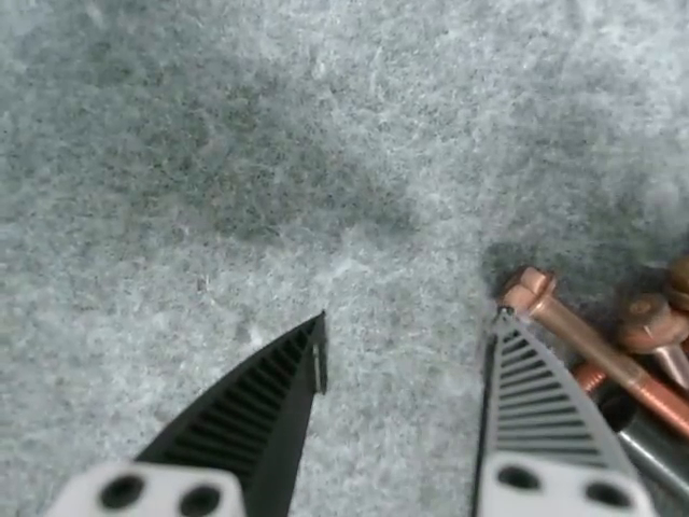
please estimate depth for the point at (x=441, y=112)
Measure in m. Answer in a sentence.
The point at (x=441, y=112) is at a depth of 0.153 m.
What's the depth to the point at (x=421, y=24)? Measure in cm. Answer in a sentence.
In this image, the depth of the point at (x=421, y=24) is roughly 15.1 cm.
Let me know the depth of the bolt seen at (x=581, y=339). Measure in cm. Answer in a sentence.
The bolt seen at (x=581, y=339) is at a depth of 14.7 cm.
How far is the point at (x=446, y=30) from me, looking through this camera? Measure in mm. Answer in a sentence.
The estimated depth of the point at (x=446, y=30) from the camera is 152 mm.
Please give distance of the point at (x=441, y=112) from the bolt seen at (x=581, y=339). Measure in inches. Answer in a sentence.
The actual distance between the point at (x=441, y=112) and the bolt seen at (x=581, y=339) is close to 3.2 in.
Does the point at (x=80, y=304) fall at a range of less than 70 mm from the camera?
No.
